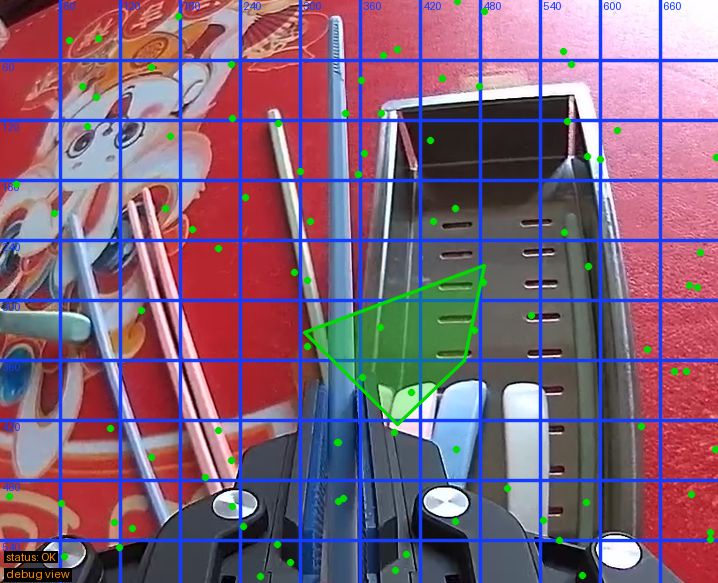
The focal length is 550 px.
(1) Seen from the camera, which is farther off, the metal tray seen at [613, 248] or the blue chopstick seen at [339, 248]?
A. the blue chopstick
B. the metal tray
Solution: B
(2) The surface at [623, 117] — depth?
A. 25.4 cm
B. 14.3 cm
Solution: A
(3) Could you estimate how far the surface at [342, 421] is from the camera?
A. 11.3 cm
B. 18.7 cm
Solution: A
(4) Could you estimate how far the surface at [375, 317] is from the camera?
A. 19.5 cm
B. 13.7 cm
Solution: A
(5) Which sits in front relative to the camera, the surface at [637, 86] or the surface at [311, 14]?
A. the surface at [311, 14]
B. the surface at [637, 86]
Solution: B
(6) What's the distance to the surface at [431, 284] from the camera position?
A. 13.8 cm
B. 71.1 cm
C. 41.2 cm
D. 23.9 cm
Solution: D
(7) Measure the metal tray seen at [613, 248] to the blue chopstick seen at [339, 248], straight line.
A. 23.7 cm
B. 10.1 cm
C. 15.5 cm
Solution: B
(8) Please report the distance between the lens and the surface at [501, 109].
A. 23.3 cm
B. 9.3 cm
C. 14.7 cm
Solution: A
